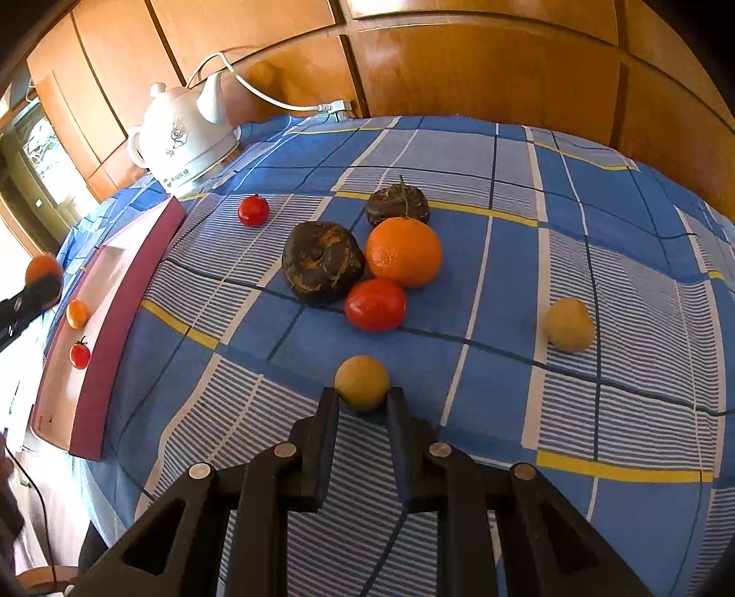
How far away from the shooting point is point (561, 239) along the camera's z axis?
155 millimetres

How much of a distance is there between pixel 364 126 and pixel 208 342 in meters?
0.33

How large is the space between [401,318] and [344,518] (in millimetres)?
97

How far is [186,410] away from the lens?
0.14m

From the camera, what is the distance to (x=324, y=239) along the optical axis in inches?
6.04

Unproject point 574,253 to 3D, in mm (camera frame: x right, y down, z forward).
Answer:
(144, -46, 148)

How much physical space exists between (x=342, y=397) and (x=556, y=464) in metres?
0.10

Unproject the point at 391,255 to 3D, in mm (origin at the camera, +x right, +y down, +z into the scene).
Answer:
(15, -33, 140)

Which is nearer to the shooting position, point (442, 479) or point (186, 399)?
point (442, 479)

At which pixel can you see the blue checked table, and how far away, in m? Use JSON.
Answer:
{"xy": [506, 239], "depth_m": 0.165}

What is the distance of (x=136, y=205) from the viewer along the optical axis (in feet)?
1.27

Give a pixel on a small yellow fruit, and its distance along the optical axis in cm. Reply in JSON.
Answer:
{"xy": [362, 382], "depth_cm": 11.4}

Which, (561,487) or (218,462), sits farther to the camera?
(218,462)

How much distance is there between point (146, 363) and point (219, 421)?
0.09 metres

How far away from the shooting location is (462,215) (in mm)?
184

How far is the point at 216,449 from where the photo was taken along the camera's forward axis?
0.399 feet

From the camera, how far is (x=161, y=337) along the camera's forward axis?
17.5 centimetres

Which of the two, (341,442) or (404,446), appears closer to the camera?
(404,446)

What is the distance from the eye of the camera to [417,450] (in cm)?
7.6
